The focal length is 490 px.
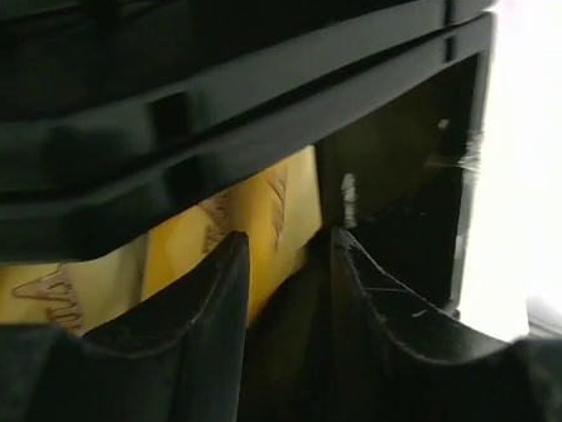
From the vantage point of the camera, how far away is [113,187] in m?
0.066

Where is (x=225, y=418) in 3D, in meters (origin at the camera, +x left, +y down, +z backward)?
(0.010, 0.036, -0.089)

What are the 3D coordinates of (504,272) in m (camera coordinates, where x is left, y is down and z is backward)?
(-0.271, 0.074, -0.598)

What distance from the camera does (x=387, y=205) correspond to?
0.198 metres

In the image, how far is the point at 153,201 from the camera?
0.232 ft

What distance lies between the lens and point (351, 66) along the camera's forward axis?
0.336 ft

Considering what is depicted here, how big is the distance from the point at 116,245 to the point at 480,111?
0.432 ft

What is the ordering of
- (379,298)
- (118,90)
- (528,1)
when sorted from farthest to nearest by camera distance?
(528,1), (379,298), (118,90)

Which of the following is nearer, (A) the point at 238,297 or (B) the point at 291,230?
(A) the point at 238,297

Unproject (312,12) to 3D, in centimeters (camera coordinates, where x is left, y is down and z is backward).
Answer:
(-0.7, -4.3, -10.4)

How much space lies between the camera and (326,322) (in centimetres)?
19.7

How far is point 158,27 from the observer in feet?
0.345

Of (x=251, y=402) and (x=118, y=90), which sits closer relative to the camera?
(x=118, y=90)

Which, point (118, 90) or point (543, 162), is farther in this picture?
point (543, 162)

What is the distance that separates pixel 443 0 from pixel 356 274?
73mm

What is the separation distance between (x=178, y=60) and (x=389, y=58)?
0.052m

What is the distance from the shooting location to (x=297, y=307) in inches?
7.97

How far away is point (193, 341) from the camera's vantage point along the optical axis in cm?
7.0

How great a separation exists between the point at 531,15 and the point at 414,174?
0.230m

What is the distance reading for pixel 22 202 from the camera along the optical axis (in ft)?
0.207

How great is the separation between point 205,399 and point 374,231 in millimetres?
149

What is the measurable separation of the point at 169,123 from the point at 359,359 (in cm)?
4.6

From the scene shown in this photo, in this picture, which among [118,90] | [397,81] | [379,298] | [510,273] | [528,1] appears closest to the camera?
[118,90]
